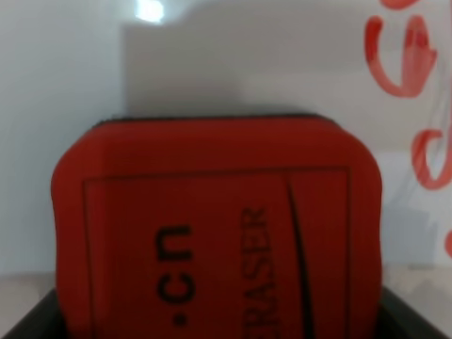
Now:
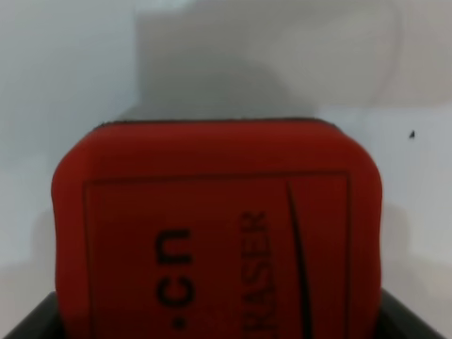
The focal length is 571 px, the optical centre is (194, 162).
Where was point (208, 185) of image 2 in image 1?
moved
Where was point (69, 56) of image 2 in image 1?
out of view
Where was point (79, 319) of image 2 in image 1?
moved
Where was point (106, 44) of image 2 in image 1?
out of view
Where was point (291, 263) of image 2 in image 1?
moved
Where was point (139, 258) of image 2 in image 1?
moved
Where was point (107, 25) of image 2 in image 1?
out of view
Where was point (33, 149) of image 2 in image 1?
out of view
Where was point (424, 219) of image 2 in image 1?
out of view
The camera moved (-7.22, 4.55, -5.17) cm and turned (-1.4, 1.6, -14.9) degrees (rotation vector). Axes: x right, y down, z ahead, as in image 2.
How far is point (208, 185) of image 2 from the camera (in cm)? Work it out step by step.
Match in image 1: it moved, so can't triangulate
Depth ~ 9.3 cm
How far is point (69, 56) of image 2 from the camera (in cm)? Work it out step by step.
Match in image 1: out of view, so can't triangulate
Depth ~ 14.4 cm
